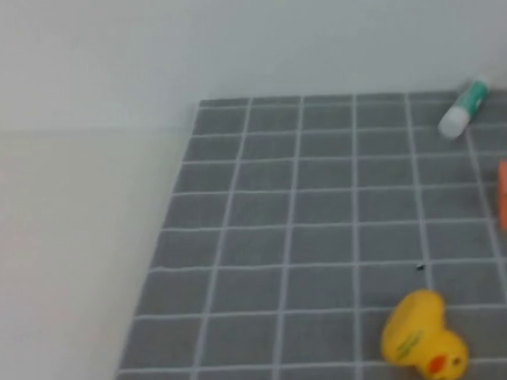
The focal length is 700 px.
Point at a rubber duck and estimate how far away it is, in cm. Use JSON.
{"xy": [416, 339], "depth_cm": 39.5}
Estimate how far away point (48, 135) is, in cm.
69.7
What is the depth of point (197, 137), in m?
0.634
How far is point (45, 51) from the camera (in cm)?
66.1
